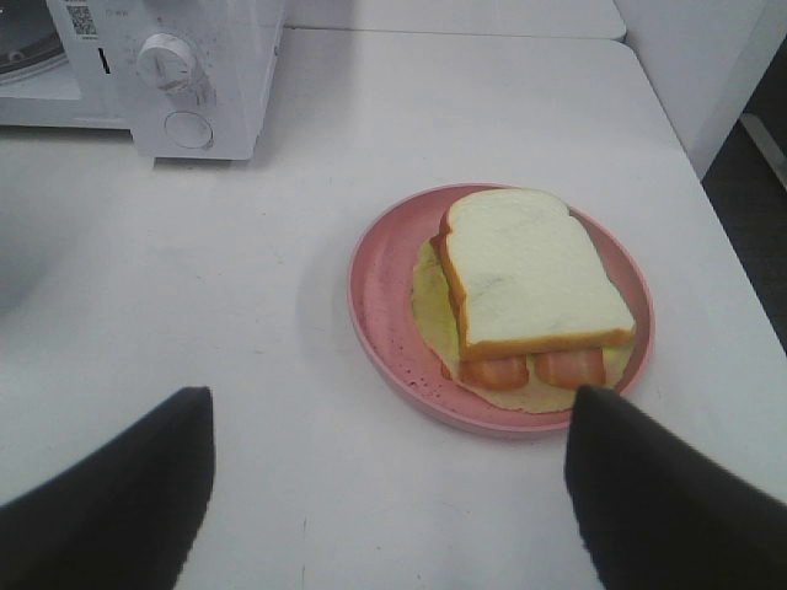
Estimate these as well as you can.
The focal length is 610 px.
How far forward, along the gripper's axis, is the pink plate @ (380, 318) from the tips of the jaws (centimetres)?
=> Estimated 28.5 centimeters.
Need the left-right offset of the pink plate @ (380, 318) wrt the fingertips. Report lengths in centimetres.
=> Probably 0.3 centimeters left.
